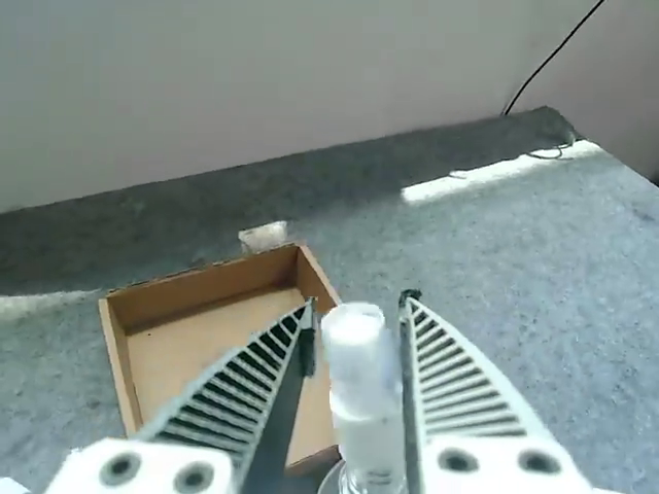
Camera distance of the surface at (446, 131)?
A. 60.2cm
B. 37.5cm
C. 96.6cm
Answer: A
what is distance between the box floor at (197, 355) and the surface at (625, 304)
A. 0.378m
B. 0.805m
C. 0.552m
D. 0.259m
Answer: A
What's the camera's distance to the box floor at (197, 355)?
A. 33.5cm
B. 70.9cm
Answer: A
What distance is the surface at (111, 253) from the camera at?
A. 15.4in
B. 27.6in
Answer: A
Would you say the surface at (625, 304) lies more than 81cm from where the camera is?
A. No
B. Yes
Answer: A
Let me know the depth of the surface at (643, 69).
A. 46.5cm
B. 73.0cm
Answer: B
